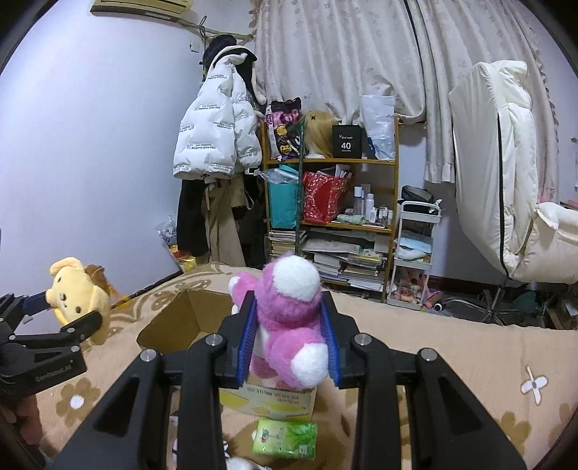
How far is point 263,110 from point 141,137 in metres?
0.757

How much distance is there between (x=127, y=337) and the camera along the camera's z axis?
35.2cm

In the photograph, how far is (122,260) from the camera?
1027 millimetres

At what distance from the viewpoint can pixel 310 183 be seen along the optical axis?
1.076 metres

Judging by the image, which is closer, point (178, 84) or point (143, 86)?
point (143, 86)

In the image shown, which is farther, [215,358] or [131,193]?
[131,193]

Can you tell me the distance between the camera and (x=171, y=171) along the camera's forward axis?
4.019ft

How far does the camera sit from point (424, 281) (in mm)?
1081

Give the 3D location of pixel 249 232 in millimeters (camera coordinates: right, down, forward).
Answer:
(-232, -44, 1315)

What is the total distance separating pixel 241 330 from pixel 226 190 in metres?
1.205

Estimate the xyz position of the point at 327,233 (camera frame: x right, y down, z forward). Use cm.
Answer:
(20.9, -3.8, 119.1)

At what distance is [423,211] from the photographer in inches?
33.30

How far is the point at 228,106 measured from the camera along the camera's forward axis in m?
0.911

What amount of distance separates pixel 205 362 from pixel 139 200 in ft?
4.409

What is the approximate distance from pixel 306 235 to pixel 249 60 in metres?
1.123

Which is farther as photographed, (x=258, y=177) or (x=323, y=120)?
(x=258, y=177)

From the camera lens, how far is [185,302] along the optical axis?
352 millimetres

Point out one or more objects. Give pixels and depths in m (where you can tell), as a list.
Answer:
- cluttered shelf (332, 203): 1.082 m
- white chair (506, 181)
- green tissue pack (285, 438)
- white cart (415, 253): 0.913 m
- pink bear plush (289, 315): 0.091 m
